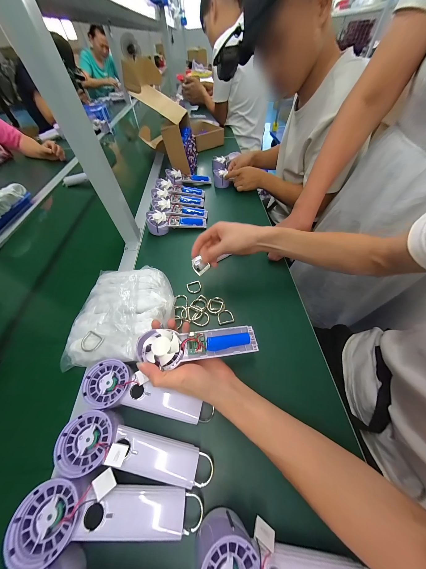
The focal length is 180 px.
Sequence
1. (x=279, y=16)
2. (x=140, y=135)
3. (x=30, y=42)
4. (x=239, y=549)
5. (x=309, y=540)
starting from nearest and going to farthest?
1. (x=239, y=549)
2. (x=309, y=540)
3. (x=30, y=42)
4. (x=279, y=16)
5. (x=140, y=135)

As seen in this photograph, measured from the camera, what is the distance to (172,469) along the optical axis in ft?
0.757

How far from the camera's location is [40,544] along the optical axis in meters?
0.185

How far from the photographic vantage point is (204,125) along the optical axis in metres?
1.045

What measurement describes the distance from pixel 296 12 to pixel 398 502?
81.5 centimetres

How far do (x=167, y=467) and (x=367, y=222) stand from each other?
608 mm

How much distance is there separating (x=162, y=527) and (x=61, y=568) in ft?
0.315

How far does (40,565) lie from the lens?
0.564 ft

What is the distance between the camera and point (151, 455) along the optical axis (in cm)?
23.4

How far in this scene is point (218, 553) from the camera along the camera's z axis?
0.174 meters

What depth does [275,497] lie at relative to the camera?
0.773 feet

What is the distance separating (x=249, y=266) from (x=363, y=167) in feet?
1.185

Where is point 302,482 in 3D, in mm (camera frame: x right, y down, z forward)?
(100, 221, 201)

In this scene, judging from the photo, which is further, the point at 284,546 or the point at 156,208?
the point at 156,208

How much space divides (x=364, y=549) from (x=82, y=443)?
320 millimetres

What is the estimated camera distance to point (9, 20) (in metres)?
0.218

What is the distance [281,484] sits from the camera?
0.814ft

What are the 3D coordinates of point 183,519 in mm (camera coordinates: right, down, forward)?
(-35, 276, 212)

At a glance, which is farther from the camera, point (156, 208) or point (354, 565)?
point (156, 208)

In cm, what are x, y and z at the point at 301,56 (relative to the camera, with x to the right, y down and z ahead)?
(24.2, -62.2, 49.2)

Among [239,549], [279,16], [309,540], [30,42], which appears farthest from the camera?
[279,16]

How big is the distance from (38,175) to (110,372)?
4.777ft

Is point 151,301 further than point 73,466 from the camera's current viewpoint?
Yes
